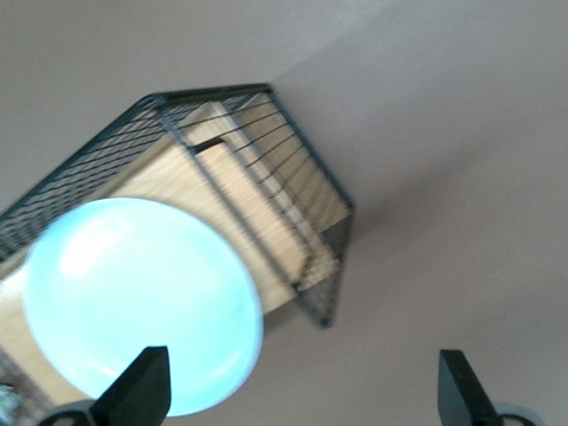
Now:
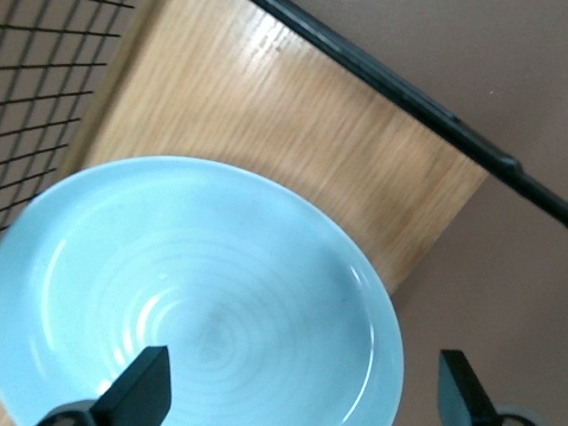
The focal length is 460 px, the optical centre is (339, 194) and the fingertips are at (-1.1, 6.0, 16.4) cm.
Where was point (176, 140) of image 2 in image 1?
[151, 194]
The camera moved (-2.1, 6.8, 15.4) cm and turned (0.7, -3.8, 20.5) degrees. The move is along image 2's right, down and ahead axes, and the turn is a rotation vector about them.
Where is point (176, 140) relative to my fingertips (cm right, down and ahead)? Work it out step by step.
In image 1: (151, 194)
Lens distortion: small
Corrected for the turn = (151, 194) rotated by (-0.7, 3.8, -20.5) degrees = (197, 258)
Disparity in y = 258 - 140 = 118 px
Pixels from centre = 258 - 194 = 64 px
Depth = (focal length * move down - pixels from centre * move ahead) / disparity = (460 * 6.8 - 64 * 15.4) / 118 = (3128 - 985.6) / 118 = 2142.4 / 118 = 18.2 cm
Right of the camera = (x - centre x) * depth / focal length = (176 - 339) * 18.2 / 460 = -6.4 cm
Down from the camera = (y - centre y) * depth / focal length = (140 - 194) * 18.2 / 460 = -2.1 cm
From the fingertips = (right, down, depth) - fingertips = (-6.4, -2.1, 18.2) - (-1.1, 6.0, 16.4) = (-5.3, -8.1, 1.8) cm
Would closing now pinch that exact spot? no
